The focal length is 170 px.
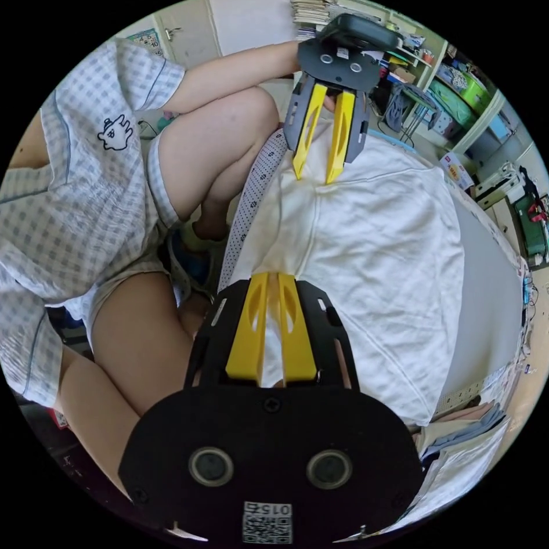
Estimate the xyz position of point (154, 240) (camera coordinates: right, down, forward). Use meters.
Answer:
(-0.356, -0.104, 0.415)

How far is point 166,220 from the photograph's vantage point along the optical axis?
0.418 meters

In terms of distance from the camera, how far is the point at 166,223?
1.416 feet

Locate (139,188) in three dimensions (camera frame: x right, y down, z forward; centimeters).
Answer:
(-32.3, -21.0, 28.9)

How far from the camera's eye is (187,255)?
0.646 meters

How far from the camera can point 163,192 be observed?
0.356 metres

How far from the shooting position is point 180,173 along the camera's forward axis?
0.342 meters

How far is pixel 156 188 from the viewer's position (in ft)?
1.116

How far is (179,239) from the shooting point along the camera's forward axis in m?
0.648

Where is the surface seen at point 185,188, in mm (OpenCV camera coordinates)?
(-239, -232, 378)

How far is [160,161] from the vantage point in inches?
11.93

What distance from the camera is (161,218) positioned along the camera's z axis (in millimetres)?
406
